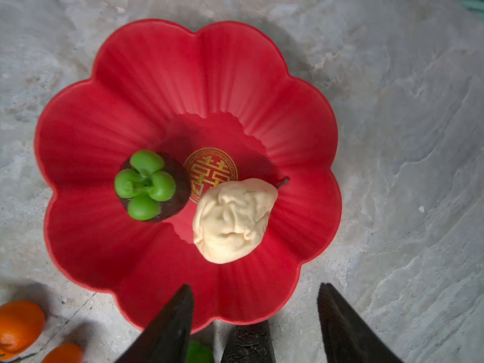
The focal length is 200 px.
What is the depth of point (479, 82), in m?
0.272
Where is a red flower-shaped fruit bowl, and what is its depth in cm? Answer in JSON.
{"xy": [199, 96], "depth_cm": 20.7}
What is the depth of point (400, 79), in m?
0.254
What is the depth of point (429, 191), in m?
0.264
